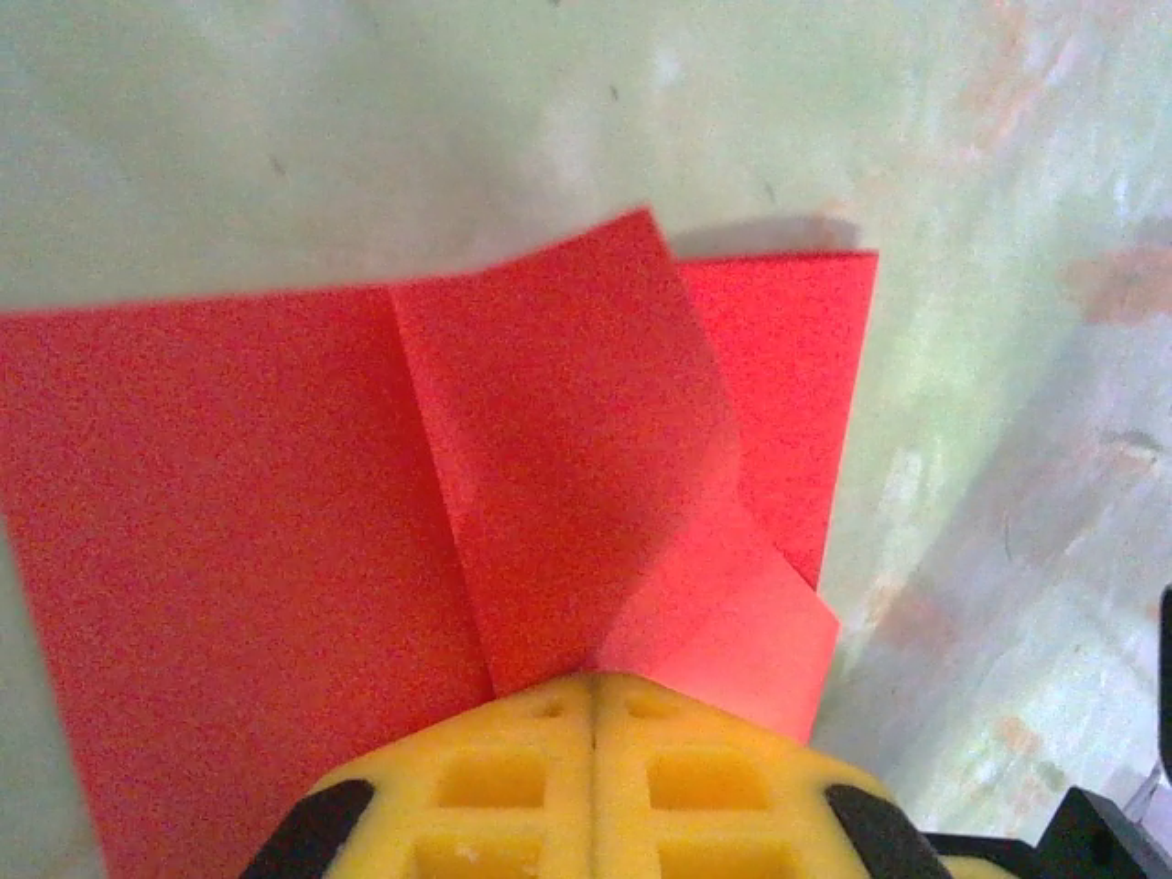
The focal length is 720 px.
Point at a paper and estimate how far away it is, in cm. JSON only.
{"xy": [259, 603], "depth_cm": 6.3}
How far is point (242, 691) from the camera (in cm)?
6.4
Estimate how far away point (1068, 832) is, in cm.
16.2
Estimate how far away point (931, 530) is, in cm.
14.7
